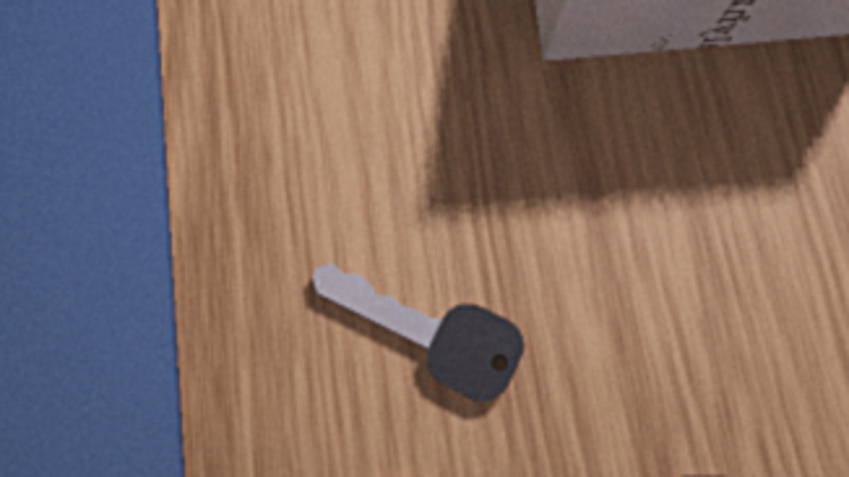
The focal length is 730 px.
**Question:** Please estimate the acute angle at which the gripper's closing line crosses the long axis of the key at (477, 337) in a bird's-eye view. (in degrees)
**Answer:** 27 deg

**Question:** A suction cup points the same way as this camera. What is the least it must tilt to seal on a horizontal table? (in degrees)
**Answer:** 15 deg

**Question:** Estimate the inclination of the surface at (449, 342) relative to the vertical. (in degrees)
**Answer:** 89 deg

